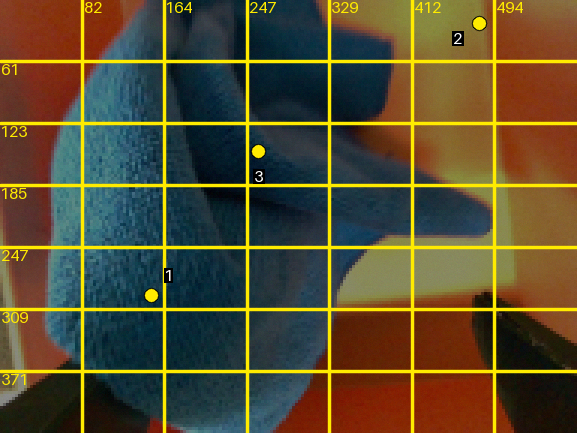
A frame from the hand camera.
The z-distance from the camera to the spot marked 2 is 207 mm.
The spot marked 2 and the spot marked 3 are 199 mm apart.
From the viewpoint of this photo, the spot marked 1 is 66 mm away.
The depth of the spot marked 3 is 82 mm.
